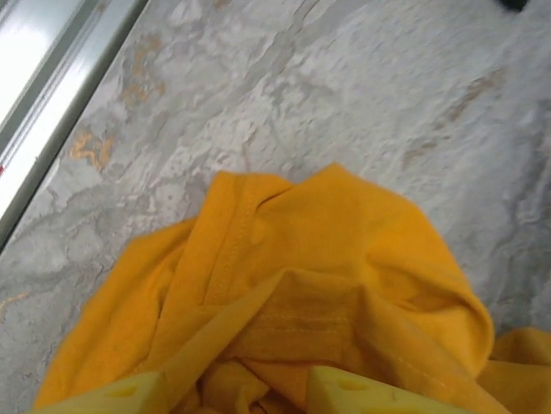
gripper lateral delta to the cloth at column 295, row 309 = 2.3 cm right.
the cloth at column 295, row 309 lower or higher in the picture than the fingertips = Higher.
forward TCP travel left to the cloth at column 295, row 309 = 5.5 cm.
